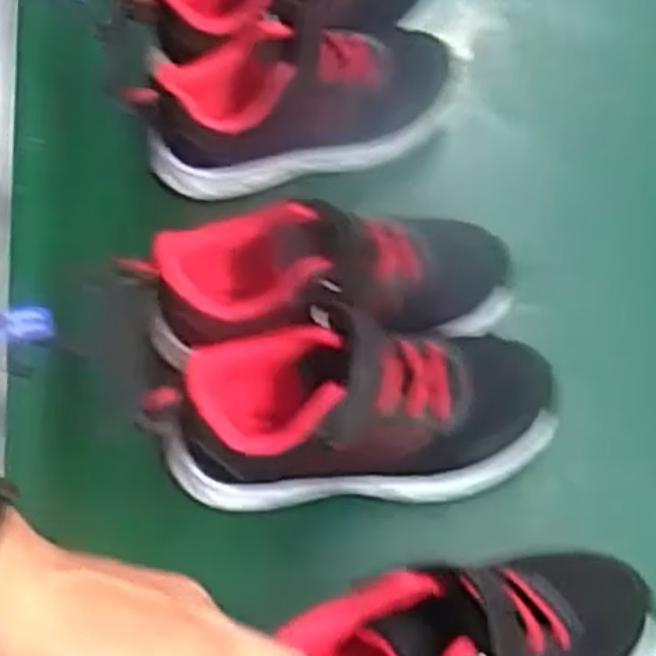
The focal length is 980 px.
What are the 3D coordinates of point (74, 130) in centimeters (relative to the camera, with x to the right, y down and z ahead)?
(-15.9, -12.3, 60.8)

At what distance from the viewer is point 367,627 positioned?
39.8 centimetres

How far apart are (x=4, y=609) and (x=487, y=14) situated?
554 mm

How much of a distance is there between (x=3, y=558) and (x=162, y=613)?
0.181ft

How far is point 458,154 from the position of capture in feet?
2.118

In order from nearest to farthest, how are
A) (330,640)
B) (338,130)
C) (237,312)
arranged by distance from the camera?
(330,640)
(237,312)
(338,130)

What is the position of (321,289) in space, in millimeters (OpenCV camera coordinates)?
(-3, -19, 484)

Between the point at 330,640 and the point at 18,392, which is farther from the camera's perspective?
the point at 18,392

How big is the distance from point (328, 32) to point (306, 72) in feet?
0.127

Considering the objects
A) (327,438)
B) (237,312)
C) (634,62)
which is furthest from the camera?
(634,62)

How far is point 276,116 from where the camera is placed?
0.563 meters

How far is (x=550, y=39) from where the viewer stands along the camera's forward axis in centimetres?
71.4

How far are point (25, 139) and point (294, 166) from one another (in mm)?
175

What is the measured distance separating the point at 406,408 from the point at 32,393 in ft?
0.587

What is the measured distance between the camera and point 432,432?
1.569ft

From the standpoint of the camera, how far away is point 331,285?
0.482 meters

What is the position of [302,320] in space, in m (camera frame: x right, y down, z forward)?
(-0.013, -0.004, 0.480)

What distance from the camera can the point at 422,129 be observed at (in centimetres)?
62.1

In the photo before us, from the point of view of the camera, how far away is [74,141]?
1.988 feet

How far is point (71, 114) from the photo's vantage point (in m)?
0.610

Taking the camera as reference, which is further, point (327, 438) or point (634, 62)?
point (634, 62)

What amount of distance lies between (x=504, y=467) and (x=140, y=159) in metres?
0.284

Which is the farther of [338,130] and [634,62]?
[634,62]
